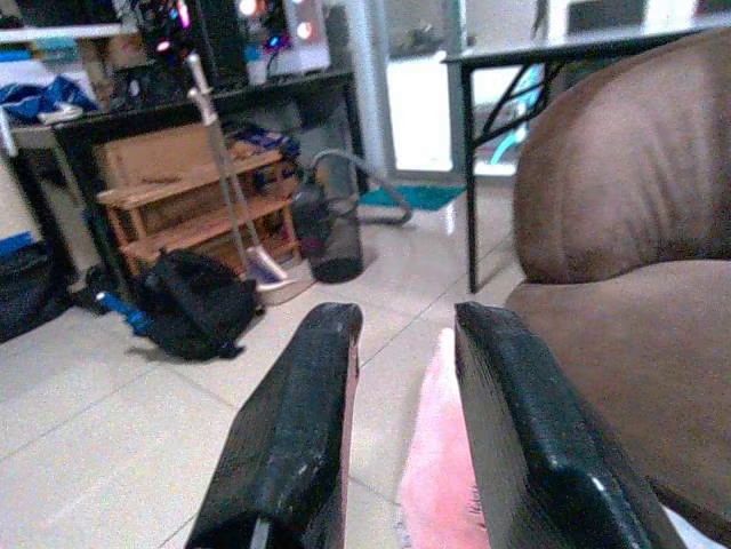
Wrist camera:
Query: Which one is more distant from the lens: the surface at column 24, row 528 or the surface at column 709, row 241?
A. the surface at column 24, row 528
B. the surface at column 709, row 241
Result: A
Query: Distance, the surface at column 426, row 382 to the surface at column 698, row 493?
A. 76 centimeters
B. 35 centimeters
Result: B
Query: Depth estimate for the surface at column 698, row 493, please.
A. 91 centimeters
B. 44 centimeters
Result: B
Query: What's the distance to the surface at column 426, row 382 from the camera position?
A. 210 centimeters
B. 70 centimeters
C. 121 centimeters
D. 40 centimeters
Result: B
Query: How far from the camera would you say the surface at column 591, row 105 is?
A. 120 centimeters
B. 197 centimeters
C. 72 centimeters
Result: C
